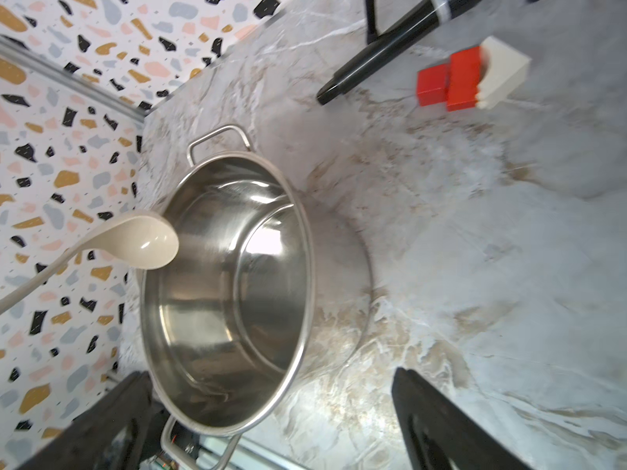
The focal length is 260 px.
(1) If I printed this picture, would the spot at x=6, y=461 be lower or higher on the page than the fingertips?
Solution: Lower
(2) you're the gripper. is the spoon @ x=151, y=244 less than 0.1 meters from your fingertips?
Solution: No
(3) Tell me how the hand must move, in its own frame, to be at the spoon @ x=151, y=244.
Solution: 0.132 meters to the left / 0.045 meters down / 0.179 meters forward
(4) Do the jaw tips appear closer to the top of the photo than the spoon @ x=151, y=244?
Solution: No
